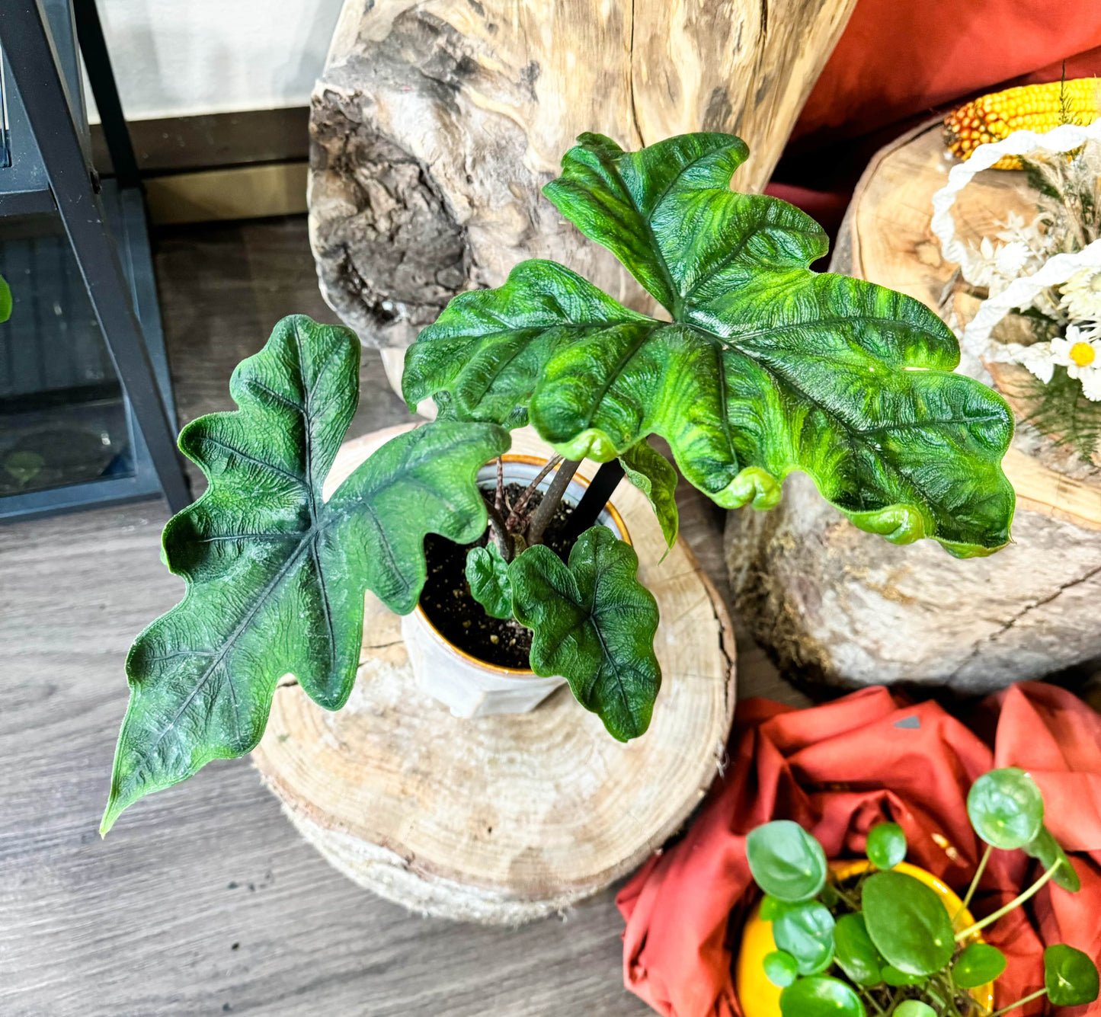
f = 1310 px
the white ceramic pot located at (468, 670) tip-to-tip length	14.0 centimeters
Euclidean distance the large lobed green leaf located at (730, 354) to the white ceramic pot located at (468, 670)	23.7 centimeters
